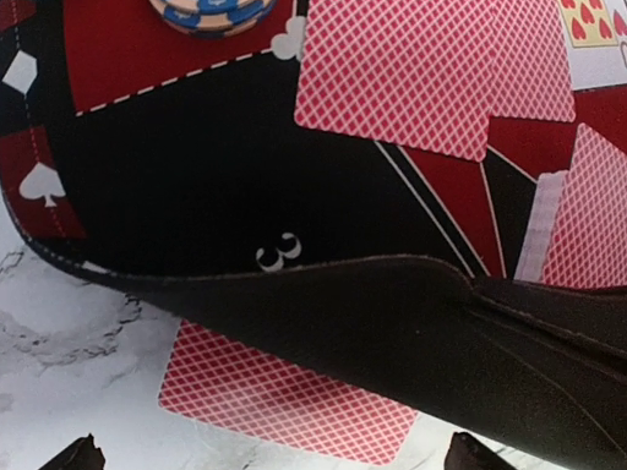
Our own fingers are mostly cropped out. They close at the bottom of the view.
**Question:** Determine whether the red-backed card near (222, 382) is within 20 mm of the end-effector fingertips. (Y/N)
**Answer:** N

